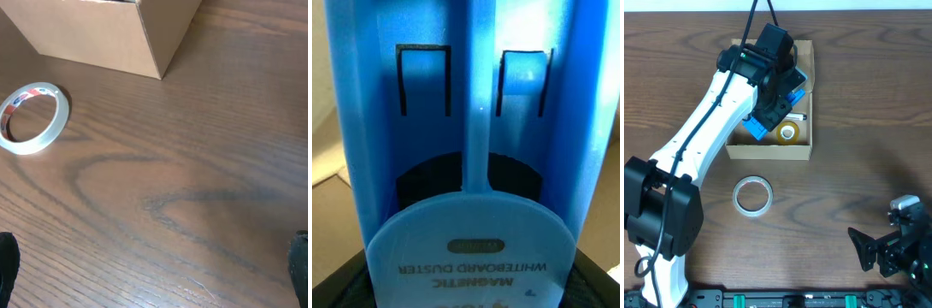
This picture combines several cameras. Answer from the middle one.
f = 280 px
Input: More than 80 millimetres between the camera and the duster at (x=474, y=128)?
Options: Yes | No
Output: No
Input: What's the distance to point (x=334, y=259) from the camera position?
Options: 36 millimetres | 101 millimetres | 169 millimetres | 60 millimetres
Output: 169 millimetres
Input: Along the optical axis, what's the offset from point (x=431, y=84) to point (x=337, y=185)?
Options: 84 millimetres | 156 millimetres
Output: 156 millimetres
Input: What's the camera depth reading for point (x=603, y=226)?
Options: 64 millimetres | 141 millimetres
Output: 141 millimetres
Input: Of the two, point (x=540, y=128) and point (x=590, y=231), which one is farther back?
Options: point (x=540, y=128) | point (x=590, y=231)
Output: point (x=590, y=231)
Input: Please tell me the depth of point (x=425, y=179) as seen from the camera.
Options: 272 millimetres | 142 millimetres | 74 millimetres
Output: 74 millimetres
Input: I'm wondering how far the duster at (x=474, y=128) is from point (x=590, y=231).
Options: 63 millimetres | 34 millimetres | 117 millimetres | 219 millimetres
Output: 117 millimetres
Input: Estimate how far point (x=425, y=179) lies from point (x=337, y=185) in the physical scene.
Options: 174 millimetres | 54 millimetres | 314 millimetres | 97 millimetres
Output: 174 millimetres
